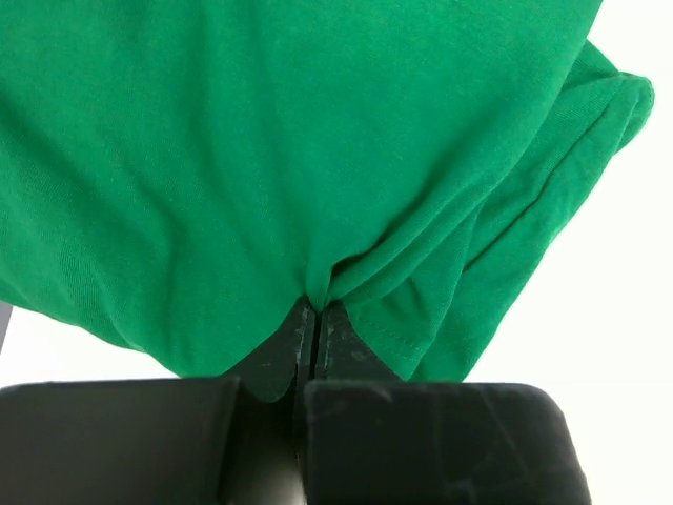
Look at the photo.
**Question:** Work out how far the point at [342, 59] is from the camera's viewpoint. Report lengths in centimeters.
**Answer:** Around 12.0 centimeters.

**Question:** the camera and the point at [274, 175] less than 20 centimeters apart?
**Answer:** yes

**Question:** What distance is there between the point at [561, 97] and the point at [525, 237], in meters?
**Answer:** Somewhere around 0.046 meters.

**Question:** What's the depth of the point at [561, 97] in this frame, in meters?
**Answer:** About 0.130 meters.

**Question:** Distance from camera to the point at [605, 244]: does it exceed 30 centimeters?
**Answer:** no

